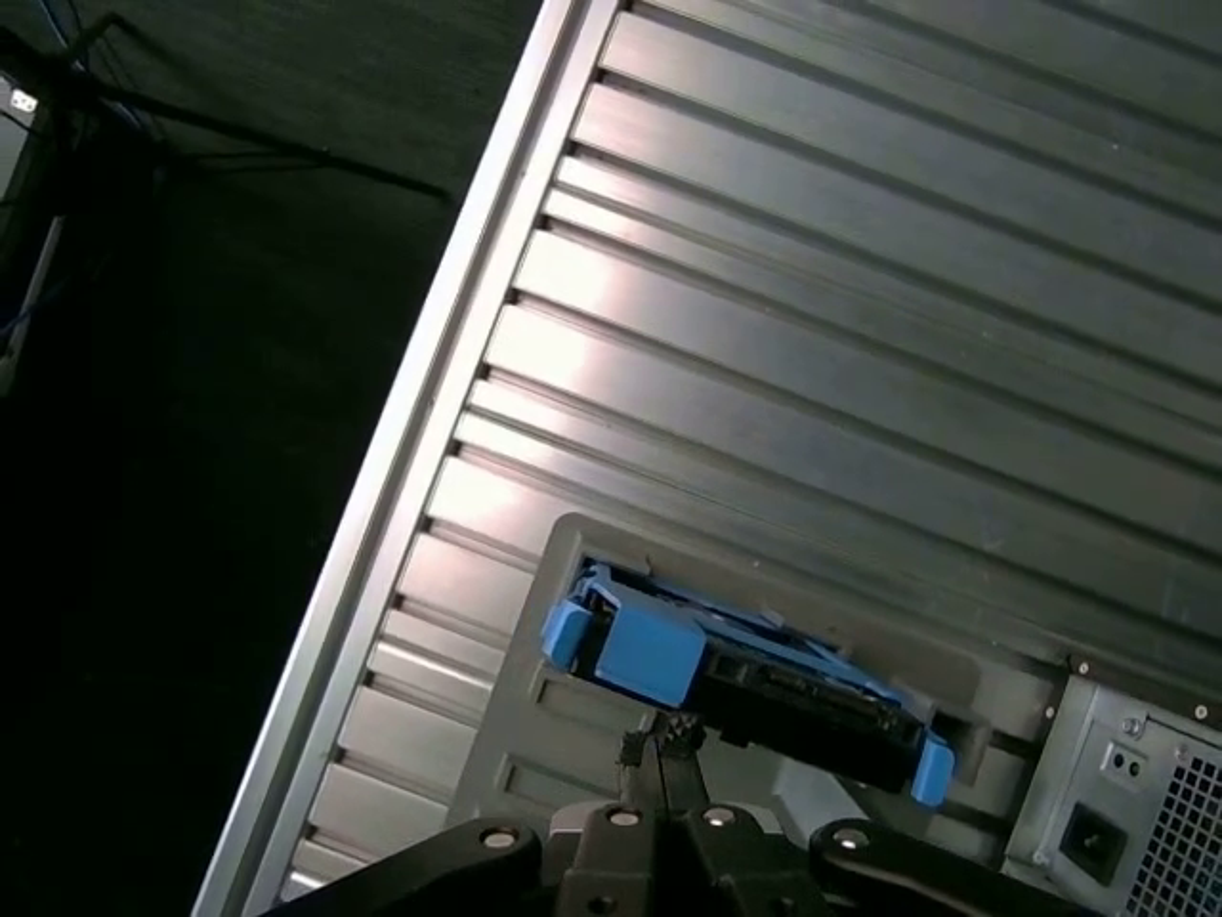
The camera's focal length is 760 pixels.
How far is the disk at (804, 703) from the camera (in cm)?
20.4
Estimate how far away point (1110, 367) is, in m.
0.37
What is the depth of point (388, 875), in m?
0.10
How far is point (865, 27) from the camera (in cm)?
36.8
